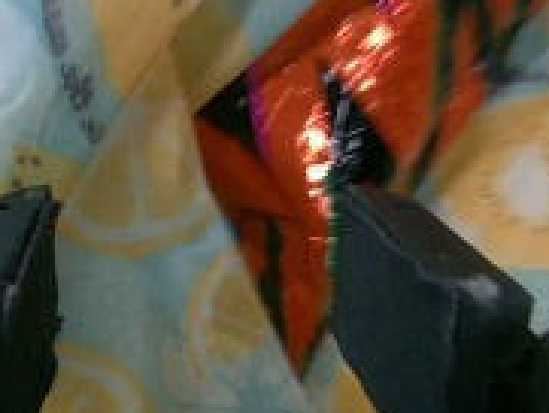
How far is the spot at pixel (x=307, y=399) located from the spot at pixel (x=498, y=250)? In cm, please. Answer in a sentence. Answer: Measured in 3D, the distance from the spot at pixel (x=307, y=399) to the spot at pixel (x=498, y=250) is 6.7 centimetres.
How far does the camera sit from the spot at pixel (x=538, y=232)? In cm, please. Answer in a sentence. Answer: The spot at pixel (x=538, y=232) is at a depth of 19.7 centimetres.
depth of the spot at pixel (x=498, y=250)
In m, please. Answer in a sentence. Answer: Measured from the camera, the spot at pixel (x=498, y=250) is 0.196 metres away.
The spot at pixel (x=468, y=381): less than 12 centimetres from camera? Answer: Yes
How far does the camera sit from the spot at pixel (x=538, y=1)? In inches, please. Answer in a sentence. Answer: The z-distance from the camera to the spot at pixel (x=538, y=1) is 7.9 inches.
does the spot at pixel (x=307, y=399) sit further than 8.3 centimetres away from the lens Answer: Yes
